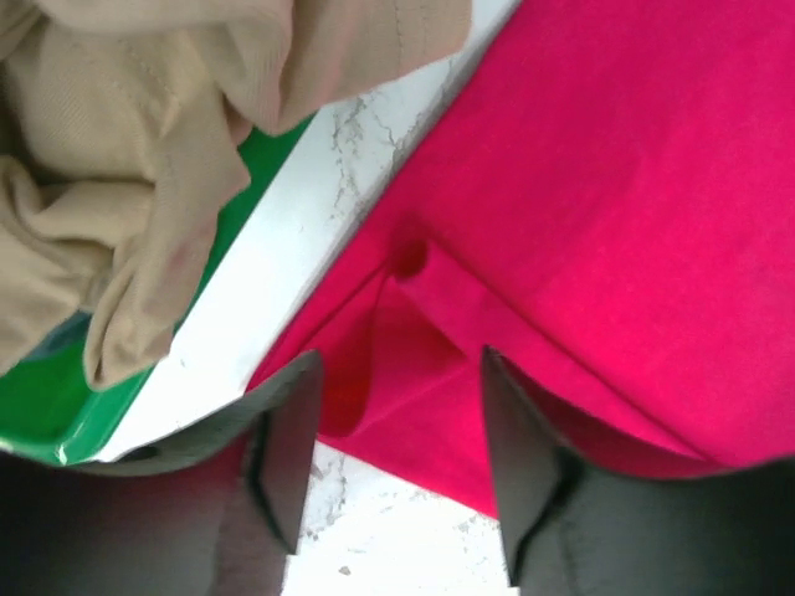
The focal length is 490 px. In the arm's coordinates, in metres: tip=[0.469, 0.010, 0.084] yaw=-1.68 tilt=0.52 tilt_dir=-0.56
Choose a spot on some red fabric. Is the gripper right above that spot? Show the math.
Red fabric: pixel (589, 222)
Spot straight below the gripper: (364, 285)
Offset right in the image ≈ 0.104 m
Offset up in the image ≈ 0.020 m
Image right, in the arm's axes = (cos(yaw), sin(yaw)) = (cos(-1.68), sin(-1.68)) = (-0.109, -0.994)
Image up, in the arm's axes = (-sin(yaw), cos(yaw)) = (0.994, -0.109)
Move = offset right × image right + offset up × image up = 0.104 × (-0.109, -0.994) + 0.020 × (0.994, -0.109) = (0.009, -0.106) m
Target = tip + move = (0.469, 0.010) + (0.009, -0.106) = (0.478, -0.096) m
Distance to move = √(0.009² + (-0.106)²) = 0.106 m
Lined up (within 0.02 m)? 0.106 ≥ 0.02, so no
